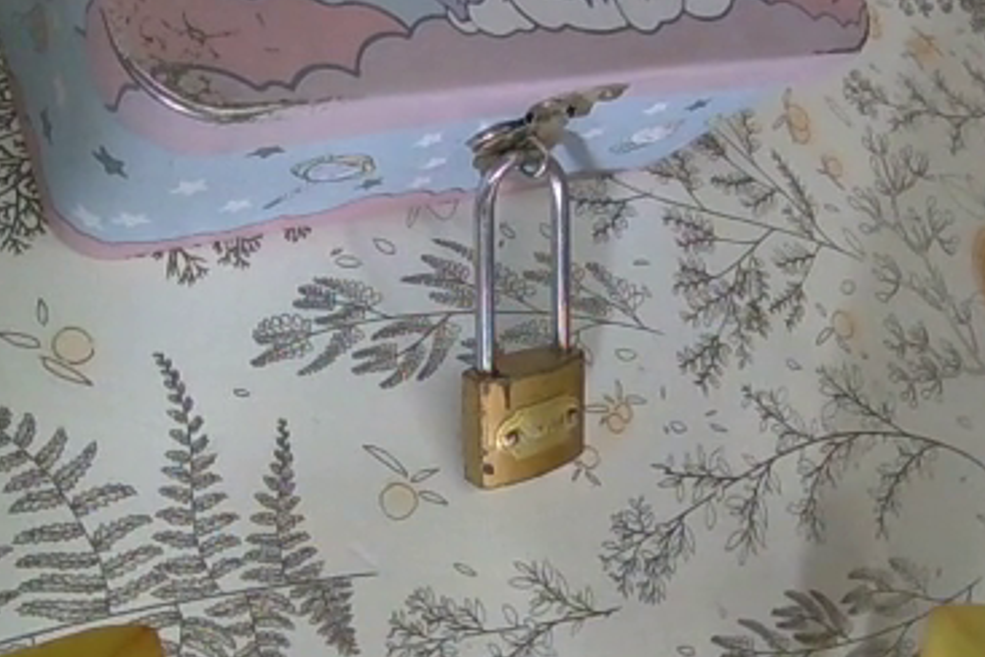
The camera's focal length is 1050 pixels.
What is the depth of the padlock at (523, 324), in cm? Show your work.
Physical span ≈ 7.3 cm
Opposite edges: (523, 148), (523, 481)
Span in pixels = 481 - 148 = 333 px
Distance = focal length * physical span / span in pixels = 1050 * 7.3 / 333 = 23.0 cm
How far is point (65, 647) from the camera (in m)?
0.085
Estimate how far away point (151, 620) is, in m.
0.192
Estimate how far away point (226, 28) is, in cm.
15.3
